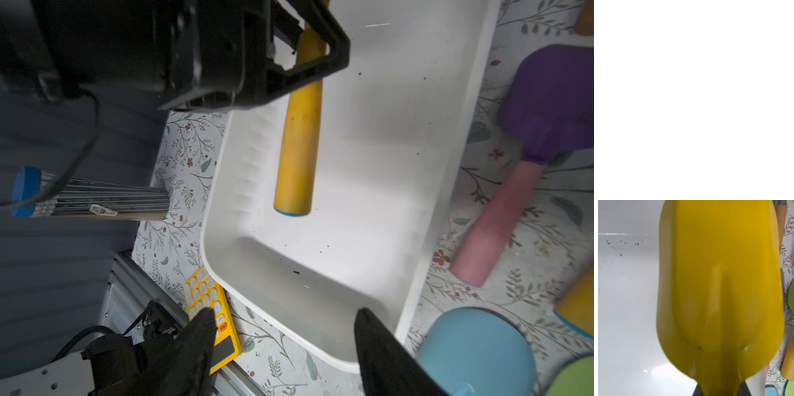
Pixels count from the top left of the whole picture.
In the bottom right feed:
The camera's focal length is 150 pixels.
What's the length of the vector from the yellow blade at (719, 270) to the surface at (615, 331)? I need it in inches. Answer: 7.5 inches
Which sits closer to the camera, the yellow blade at (719, 270) or the surface at (626, 387), in this frame? Answer: the yellow blade at (719, 270)
Answer this for the image: the surface at (620, 383) closer to the camera than the surface at (784, 362)? Answer: yes
I'd like the distance from the camera to the surface at (615, 331). I need it in inches. Answer: 8.1 inches
Of the two, the surface at (627, 331) and the surface at (789, 258), which is closest to the camera? Answer: the surface at (627, 331)
How far back from the lens is the surface at (684, 387)? I need it in inches. Answer: 9.0 inches
How far is the surface at (626, 387) away from the surface at (784, 362)? I need it in inches. Answer: 10.3 inches
